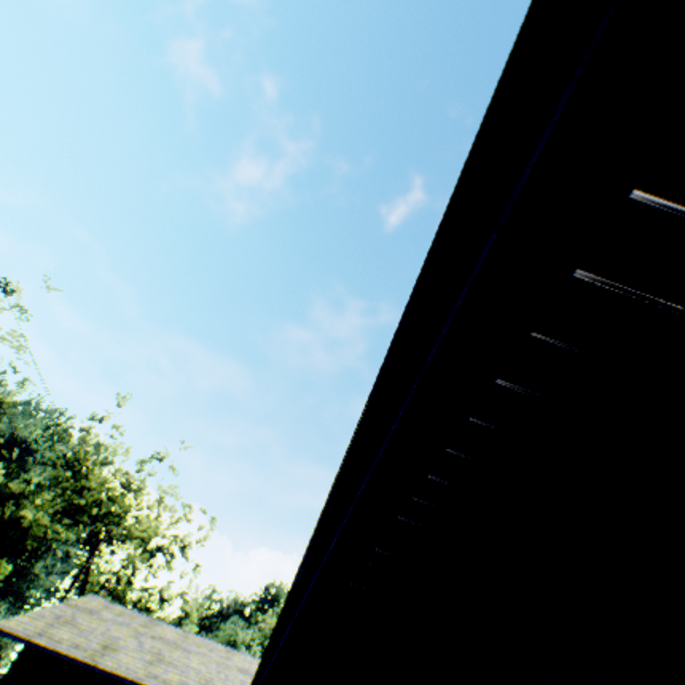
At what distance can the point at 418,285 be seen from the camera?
4.53 ft

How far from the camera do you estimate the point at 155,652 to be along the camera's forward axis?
16.3m

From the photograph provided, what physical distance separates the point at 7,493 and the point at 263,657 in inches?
3132

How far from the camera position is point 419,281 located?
1.37 metres

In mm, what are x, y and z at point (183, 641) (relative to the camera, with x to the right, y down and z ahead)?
(-5314, 10169, 18572)

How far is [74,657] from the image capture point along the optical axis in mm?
13790

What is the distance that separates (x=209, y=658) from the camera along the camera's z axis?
17.7 metres

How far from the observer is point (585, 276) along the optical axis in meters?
1.22

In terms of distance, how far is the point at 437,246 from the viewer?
1.26m

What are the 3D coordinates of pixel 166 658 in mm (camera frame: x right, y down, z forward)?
(-5112, 9307, 16116)

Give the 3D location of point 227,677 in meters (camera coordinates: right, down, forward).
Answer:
(-3.39, 10.10, 16.39)

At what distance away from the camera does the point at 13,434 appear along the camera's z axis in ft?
257

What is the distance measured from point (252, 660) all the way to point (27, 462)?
7052cm

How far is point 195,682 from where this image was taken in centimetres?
1501
